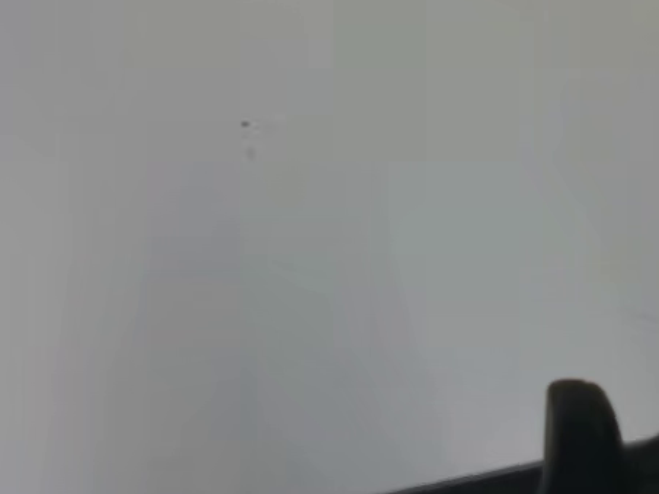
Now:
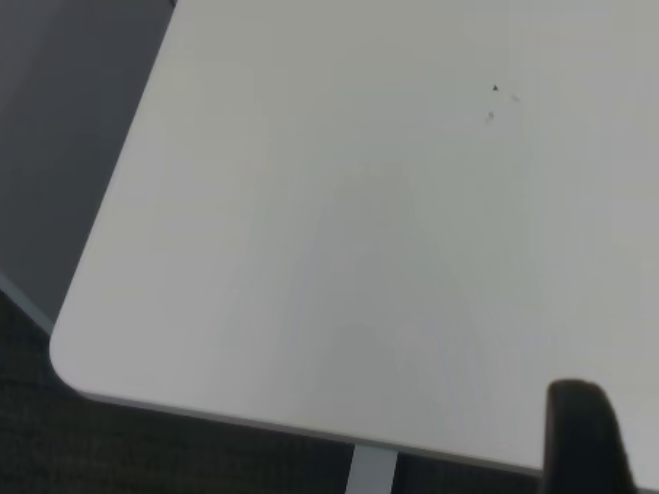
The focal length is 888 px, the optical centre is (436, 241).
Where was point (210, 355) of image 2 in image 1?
out of view
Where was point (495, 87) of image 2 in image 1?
[245, 123]
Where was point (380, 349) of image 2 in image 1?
[212, 433]
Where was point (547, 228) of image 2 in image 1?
[339, 249]
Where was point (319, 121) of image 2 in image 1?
[65, 221]
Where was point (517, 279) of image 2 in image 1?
[326, 310]
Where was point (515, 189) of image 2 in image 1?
[294, 221]
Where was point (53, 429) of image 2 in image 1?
out of view
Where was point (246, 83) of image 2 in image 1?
out of view
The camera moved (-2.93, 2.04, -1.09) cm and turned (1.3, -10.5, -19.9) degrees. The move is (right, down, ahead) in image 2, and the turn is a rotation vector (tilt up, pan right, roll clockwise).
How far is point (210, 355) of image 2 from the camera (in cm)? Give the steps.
Same point in image 1: out of view, so can't triangulate
Depth by eye ≈ 48.7 cm
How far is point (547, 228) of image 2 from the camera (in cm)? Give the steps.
Same point in image 1: (339, 249)
Lens distortion: small
Corrected for the turn = (339, 249) rotated by (-1.3, 10.5, 19.9) degrees = (499, 263)
Shift in x = 499 - 547 = -48 px
Pixels from centre = 499 - 436 = 63 px
Depth = (focal length · move right - pixels from centre · move ahead) / shift = (888 · (-2.93) - 63 · (-1.09)) / (-48) = (-2601.84 - (-68.67)) / (-48) = -2533.17 / (-48) = 52.8 cm
